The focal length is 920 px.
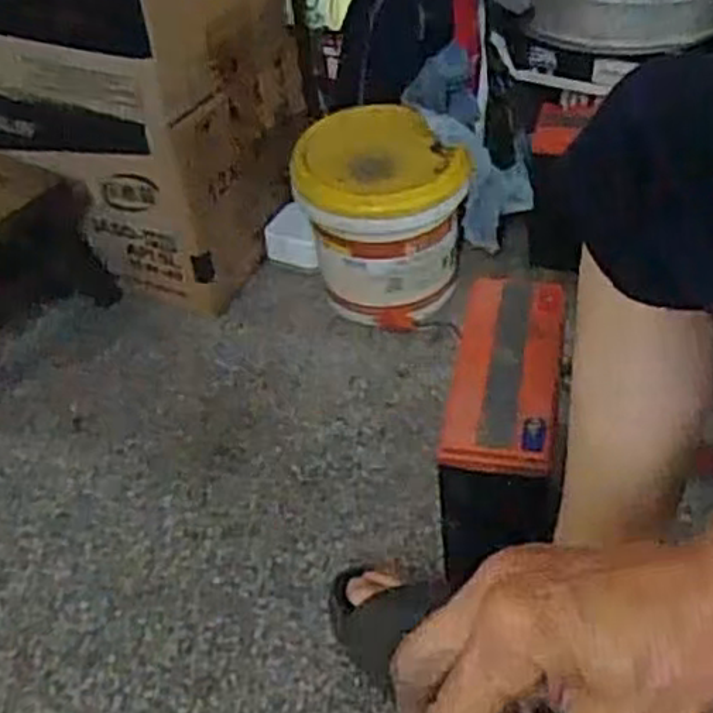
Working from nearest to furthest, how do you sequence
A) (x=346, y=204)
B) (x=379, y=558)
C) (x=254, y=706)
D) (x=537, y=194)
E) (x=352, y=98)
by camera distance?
(x=254, y=706) → (x=379, y=558) → (x=346, y=204) → (x=537, y=194) → (x=352, y=98)

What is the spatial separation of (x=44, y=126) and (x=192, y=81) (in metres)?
0.175

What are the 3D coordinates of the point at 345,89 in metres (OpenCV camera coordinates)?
(-0.014, -0.315, 1.059)

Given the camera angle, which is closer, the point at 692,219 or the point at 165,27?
the point at 165,27

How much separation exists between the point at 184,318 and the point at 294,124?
263 mm

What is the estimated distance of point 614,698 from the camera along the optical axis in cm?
29.7

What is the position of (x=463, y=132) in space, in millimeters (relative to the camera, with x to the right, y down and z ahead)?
(114, -238, 953)

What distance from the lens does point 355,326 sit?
97.8cm

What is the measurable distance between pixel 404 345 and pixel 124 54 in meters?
0.395

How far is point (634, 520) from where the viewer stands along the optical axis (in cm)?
54.6

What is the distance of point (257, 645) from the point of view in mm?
740

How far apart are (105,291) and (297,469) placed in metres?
0.316

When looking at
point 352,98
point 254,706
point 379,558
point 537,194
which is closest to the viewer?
point 254,706

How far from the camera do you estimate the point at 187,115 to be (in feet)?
2.880

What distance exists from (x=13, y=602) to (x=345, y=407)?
12.66 inches

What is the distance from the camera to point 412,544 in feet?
2.594

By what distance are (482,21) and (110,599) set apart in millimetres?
634

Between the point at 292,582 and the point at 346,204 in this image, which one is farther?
the point at 346,204

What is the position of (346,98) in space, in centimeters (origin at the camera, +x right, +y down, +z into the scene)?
(-1.2, -30.8, 107.0)

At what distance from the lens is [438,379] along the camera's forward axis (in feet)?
3.050

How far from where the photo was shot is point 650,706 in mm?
296

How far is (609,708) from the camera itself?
29.7 centimetres

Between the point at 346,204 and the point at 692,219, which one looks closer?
the point at 346,204
